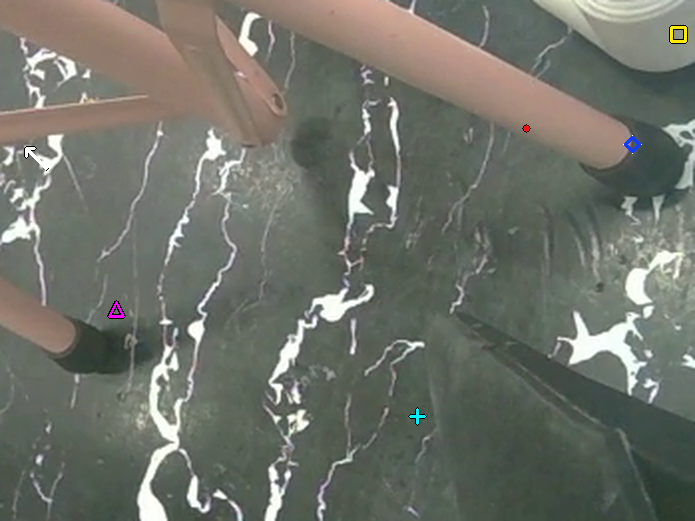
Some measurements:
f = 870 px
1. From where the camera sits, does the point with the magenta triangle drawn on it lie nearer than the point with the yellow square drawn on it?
Nope
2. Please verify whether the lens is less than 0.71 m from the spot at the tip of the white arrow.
Yep
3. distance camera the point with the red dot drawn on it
0.206 m, roughly.
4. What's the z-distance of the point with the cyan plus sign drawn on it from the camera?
0.273 m.
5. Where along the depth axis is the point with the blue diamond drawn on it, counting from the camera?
Maybe 0.230 m.
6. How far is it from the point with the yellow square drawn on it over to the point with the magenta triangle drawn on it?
0.218 m
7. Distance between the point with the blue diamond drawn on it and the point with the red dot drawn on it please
Around 0.039 m.
